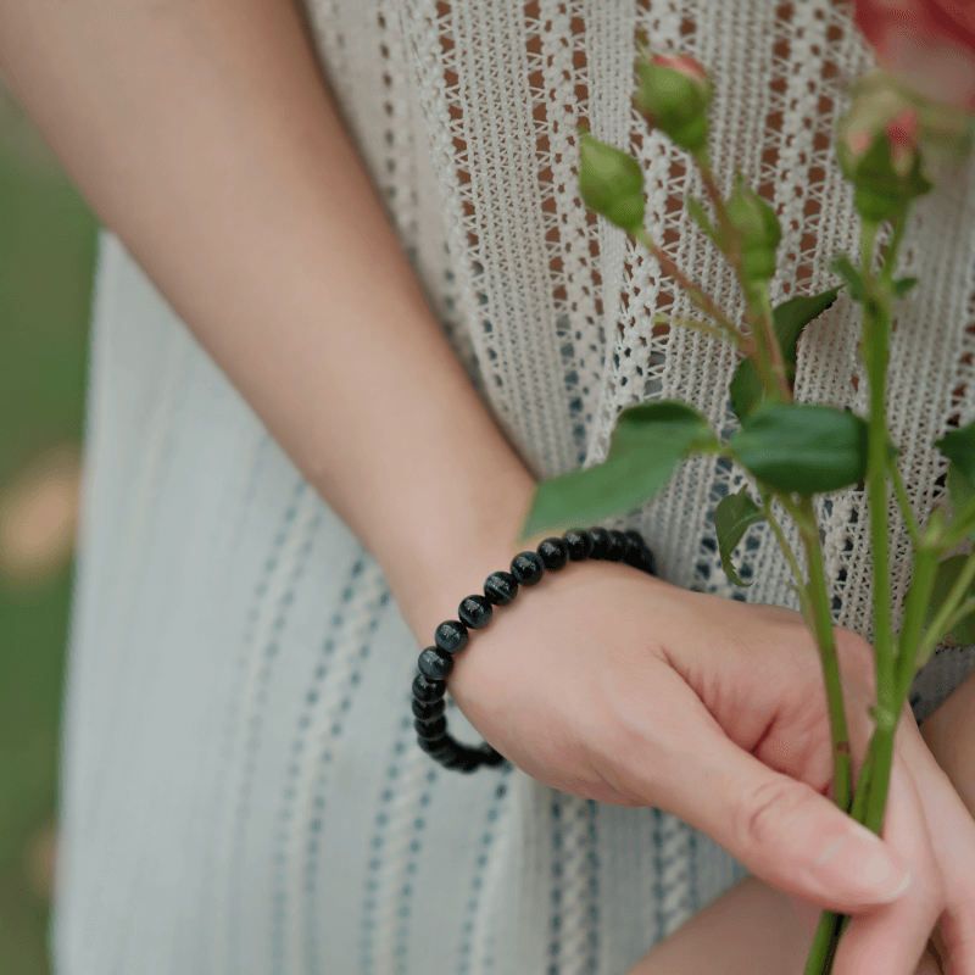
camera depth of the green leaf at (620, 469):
35.9 cm
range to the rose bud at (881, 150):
34.0 cm
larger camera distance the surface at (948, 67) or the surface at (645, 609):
the surface at (645, 609)
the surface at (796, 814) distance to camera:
42.9 cm
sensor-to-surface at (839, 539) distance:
53.2 cm
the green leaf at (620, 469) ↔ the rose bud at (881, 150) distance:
9.8 cm
